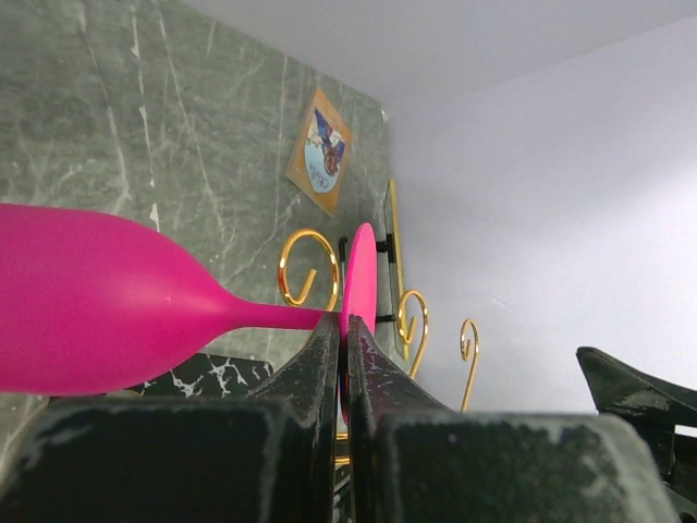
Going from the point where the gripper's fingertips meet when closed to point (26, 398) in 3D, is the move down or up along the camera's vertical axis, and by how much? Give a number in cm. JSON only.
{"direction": "down", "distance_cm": 9.9}

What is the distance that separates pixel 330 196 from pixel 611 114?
0.541m

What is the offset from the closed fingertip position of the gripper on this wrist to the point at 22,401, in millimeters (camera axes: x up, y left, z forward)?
(-101, 285, 218)

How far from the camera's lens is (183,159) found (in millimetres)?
530

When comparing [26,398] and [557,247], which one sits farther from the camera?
[557,247]

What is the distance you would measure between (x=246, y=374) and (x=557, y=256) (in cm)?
64.0

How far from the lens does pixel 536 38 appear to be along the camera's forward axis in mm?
735

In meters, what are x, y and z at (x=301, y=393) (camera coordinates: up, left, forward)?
(-0.024, 0.009, 0.080)

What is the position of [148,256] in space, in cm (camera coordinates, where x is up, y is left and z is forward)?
(0.2, 6.1, 13.0)

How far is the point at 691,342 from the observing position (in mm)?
734

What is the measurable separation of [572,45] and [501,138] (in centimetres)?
20.2

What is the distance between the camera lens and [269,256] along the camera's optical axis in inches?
24.99

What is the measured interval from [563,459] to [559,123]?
936 millimetres

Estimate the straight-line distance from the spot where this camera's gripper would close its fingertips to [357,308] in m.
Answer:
0.006

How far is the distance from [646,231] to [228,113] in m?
0.741

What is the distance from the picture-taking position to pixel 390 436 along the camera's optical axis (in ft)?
0.113

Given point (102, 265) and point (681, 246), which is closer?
point (102, 265)

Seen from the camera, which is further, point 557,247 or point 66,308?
point 557,247

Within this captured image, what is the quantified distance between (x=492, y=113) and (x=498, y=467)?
3.195 feet

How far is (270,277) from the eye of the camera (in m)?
0.632

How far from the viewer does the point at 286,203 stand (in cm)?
68.1

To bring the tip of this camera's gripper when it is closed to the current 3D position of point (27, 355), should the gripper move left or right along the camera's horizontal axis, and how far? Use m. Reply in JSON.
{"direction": "left", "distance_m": 0.086}

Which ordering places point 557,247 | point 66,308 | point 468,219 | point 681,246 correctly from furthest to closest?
point 468,219 > point 557,247 > point 681,246 > point 66,308

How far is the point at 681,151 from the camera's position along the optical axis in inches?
28.62

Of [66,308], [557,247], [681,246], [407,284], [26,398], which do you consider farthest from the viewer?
[407,284]

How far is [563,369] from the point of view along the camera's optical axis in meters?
0.848

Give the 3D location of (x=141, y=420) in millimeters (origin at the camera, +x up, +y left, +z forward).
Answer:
(-12, 16, 33)
